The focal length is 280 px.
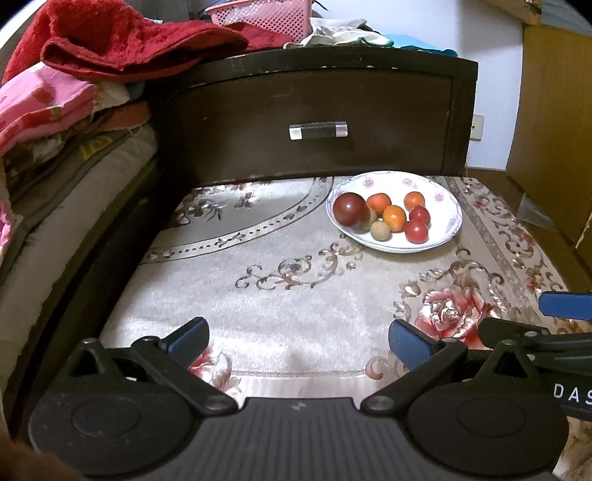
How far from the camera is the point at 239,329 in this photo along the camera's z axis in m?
0.261

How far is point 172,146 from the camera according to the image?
1.389ft

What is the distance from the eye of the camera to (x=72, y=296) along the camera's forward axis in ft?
0.745

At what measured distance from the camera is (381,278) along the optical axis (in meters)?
0.293

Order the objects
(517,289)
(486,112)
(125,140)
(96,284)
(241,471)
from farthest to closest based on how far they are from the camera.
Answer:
(486,112) → (125,140) → (96,284) → (517,289) → (241,471)

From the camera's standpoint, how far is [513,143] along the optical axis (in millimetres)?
696

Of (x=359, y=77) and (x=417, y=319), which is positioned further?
(x=359, y=77)

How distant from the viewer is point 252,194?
1.451 feet

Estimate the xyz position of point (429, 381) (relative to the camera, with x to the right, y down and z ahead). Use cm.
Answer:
(3.7, 3.5, 6.6)

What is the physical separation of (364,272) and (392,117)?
0.261 metres

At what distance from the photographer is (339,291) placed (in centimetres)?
28.7

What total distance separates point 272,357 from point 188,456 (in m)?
0.202

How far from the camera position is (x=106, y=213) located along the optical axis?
0.303m

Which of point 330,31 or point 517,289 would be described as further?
point 330,31

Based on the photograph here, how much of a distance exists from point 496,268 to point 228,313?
1.041ft

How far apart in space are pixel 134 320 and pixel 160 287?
2.18 inches

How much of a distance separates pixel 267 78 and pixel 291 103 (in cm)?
5.5

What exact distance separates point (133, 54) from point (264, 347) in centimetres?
40.2

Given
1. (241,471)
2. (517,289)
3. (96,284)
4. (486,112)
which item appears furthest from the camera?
(486,112)

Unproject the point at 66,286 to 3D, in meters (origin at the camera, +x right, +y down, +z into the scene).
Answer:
(-0.258, 0.033, 0.225)

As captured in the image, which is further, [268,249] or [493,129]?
[493,129]

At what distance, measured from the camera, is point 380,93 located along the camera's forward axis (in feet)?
1.157

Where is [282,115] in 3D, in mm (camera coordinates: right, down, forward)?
(-23, -219, 387)
